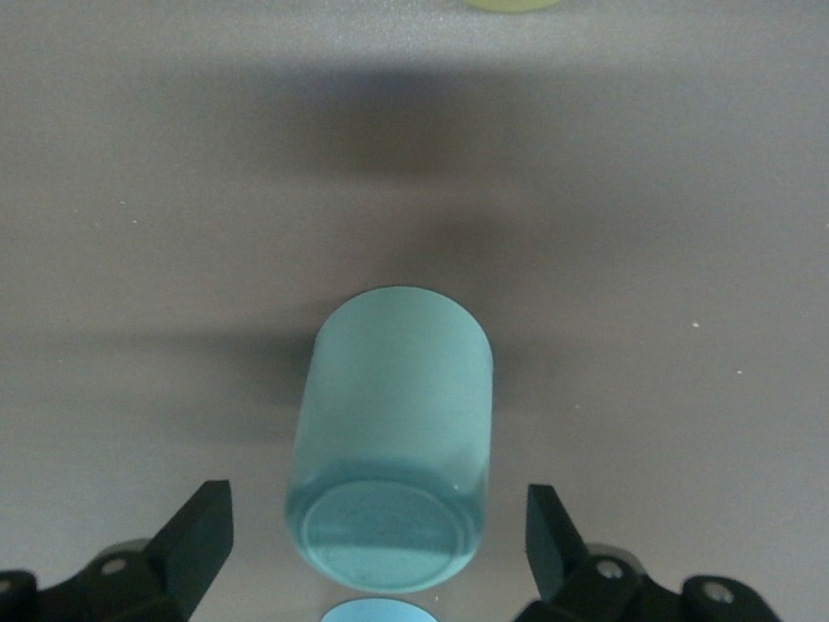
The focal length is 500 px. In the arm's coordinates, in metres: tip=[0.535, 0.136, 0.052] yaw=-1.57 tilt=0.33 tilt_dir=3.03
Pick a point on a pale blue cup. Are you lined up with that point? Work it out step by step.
Pale blue cup: at (390, 469)
Spot straight below the gripper: (384, 495)
Gap right in the image ≈ 0.005 m
Gap up in the image ≈ 0.035 m
Image right, in the arm's axes = (cos(yaw), sin(yaw)) = (cos(-1.57), sin(-1.57)) = (0.001, -1.000)
Image up, in the arm's axes = (-sin(yaw), cos(yaw)) = (1.000, 0.001)
Move = gap right × image right + gap up × image up = 0.005 × (0.001, -1.000) + 0.035 × (1.000, 0.001) = (0.035, -0.005) m
Goal = tip + move = (0.535, 0.136) + (0.035, -0.005) = (0.570, 0.131) m
Distance to move = √(0.035² + (-0.005)²) = 0.035 m
Lined up (within 0.02 m)? 0.035 ≥ 0.02, so no
